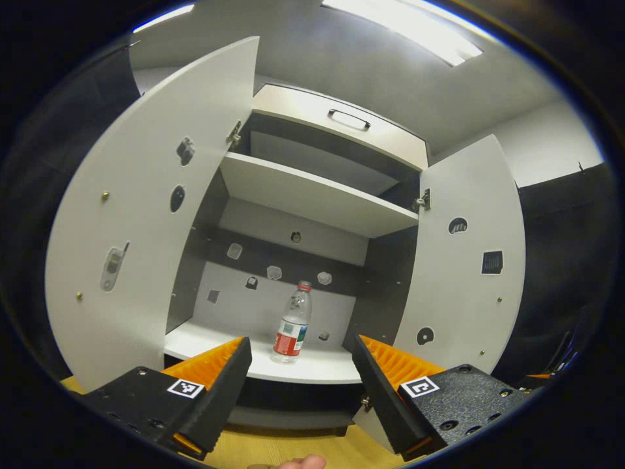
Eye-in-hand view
the bottle at (x=293, y=324) camera distance - 38.7 centimeters
camera depth of the spot at (x=273, y=110) - 39.9 centimeters
distance between the bottle at (x=293, y=324) and the spot at (x=193, y=327) - 28.8 centimeters
the spot at (x=345, y=294) z distance from camera - 63.0 centimeters
the spot at (x=335, y=304) observed depth - 61.6 centimeters
the spot at (x=470, y=232) camera depth - 28.7 centimeters
farther from camera (the spot at (x=438, y=217) vs the spot at (x=293, y=380)) - the spot at (x=438, y=217)
the spot at (x=193, y=327) distance from viewpoint - 43.3 centimeters
